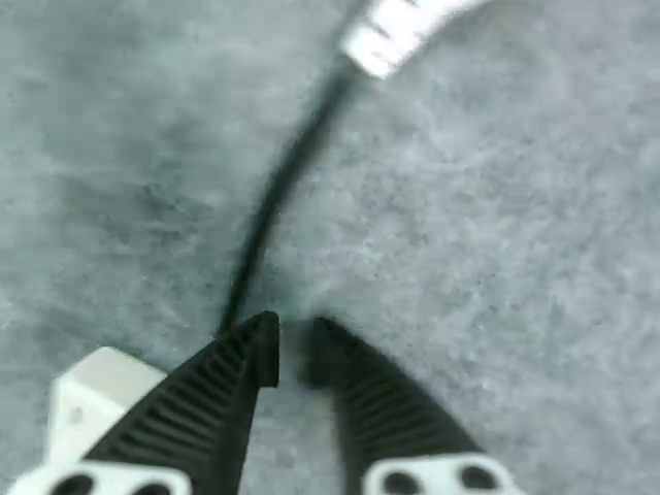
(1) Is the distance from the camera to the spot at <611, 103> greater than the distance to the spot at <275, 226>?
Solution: nope
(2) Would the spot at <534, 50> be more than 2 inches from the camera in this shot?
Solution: yep
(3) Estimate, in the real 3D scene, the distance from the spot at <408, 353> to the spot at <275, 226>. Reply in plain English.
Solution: Just about 2 inches.
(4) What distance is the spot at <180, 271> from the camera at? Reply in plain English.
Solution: About 6 inches from the camera.
